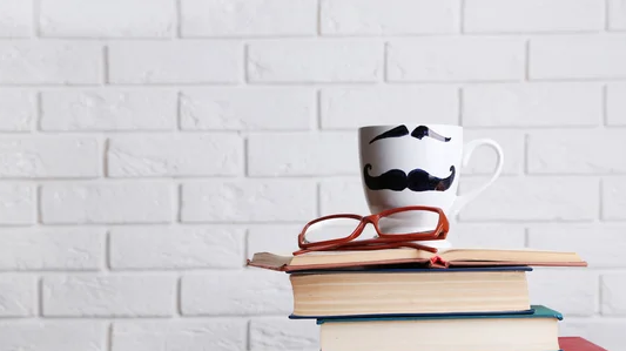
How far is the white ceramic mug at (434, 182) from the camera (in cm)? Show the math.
Opposite edges: (358, 160), (504, 160)
True span ≈ 13.4 cm
Apparent span = 504 − 358 = 146 px
Focal length ≈ 850 px
Depth = focal length × true span / apparent span = 850 × 13.4 / 146 = 78.0 cm
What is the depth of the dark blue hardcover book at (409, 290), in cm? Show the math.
Opposite edges: (293, 294), (528, 288)
True span ≈ 18.5 cm
Apparent span = √((528 − 293)² + (294 − 288)²) = 235 px
Depth = focal length × true span / apparent span = 850 × 18.5 / 235 = 66.9 cm
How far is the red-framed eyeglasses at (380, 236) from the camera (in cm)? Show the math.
Opposite edges: (298, 234), (449, 229)
True span ≈ 12.7 cm
Apparent span = √((449 − 298)² + (234 − 229)²) = 151 px
Depth = focal length × true span / apparent span = 850 × 12.7 / 151 = 71.5 cm
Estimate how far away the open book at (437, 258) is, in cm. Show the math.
Opposite edges: (247, 263), (576, 254)
True span ≈ 25.6 cm
Apparent span = √((576 − 247)² + (263 − 254)²) = 329 px
Depth = focal length × true span / apparent span = 850 × 25.6 / 329 = 66.1 cm
